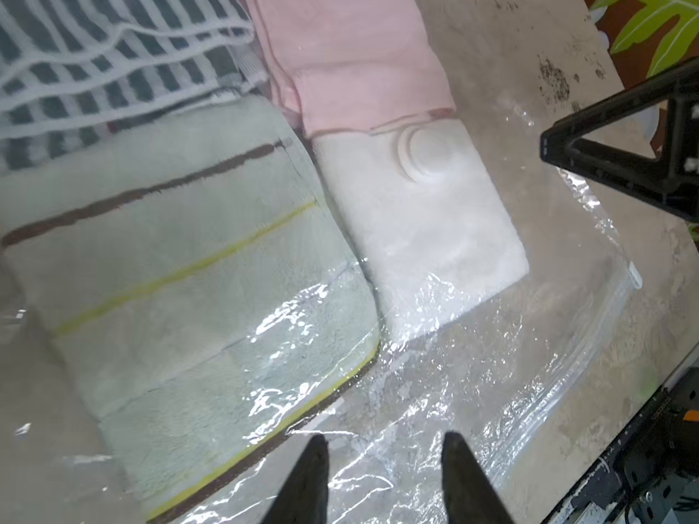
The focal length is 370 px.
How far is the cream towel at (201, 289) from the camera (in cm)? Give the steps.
Actual span ≈ 19.0 cm
Edges: (118, 135), (279, 432)
Span in pixels = √((279 - 118)² + (432 - 135)²) = 338 px
Distance from the camera = focal length × actual span / span in pixels = 370 × 19.0 / 338 = 20.8 cm
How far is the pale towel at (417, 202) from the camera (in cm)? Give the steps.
Actual span ≈ 15.3 cm
Edges: (387, 133), (466, 312)
Span in pixels = √((466 - 387)² + (312 - 133)²) = 196 px
Distance from the camera = focal length × actual span / span in pixels = 370 × 15.3 / 196 = 28.9 cm
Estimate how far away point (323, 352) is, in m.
0.23
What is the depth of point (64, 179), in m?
0.20
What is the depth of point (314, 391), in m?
0.23
